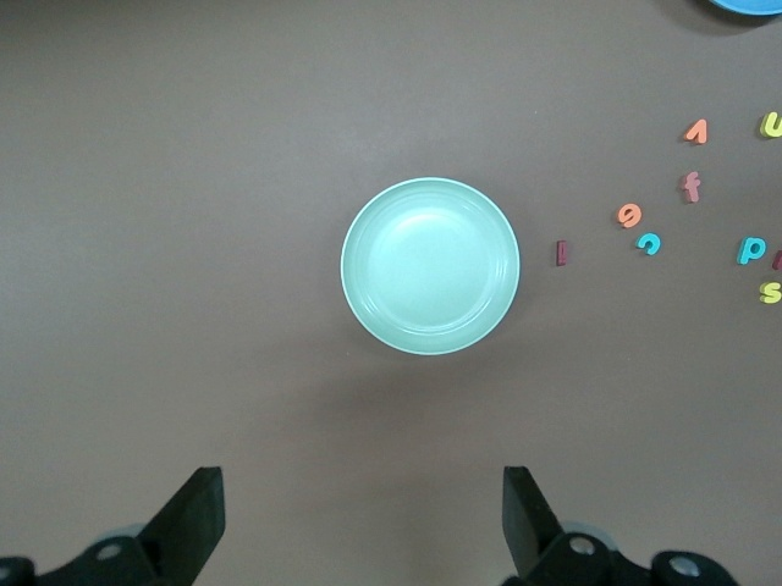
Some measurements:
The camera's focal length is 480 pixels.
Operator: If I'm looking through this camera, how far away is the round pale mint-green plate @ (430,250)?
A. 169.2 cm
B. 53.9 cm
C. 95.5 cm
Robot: B. 53.9 cm
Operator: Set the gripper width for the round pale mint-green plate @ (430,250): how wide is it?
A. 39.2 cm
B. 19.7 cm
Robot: B. 19.7 cm
